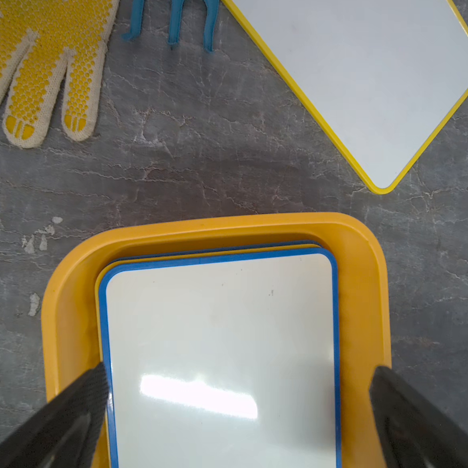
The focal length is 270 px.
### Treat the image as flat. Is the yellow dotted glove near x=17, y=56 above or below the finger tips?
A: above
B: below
A: above

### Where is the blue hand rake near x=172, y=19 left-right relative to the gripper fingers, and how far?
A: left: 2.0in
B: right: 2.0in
A: left: 2.0in

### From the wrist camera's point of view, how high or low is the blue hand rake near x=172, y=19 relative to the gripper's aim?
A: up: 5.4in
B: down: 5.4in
A: up: 5.4in

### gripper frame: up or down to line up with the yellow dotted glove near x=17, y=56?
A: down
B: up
B: up

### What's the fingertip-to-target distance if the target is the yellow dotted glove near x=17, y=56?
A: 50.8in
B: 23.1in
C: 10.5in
C: 10.5in

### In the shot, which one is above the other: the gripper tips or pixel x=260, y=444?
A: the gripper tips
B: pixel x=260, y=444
A: the gripper tips

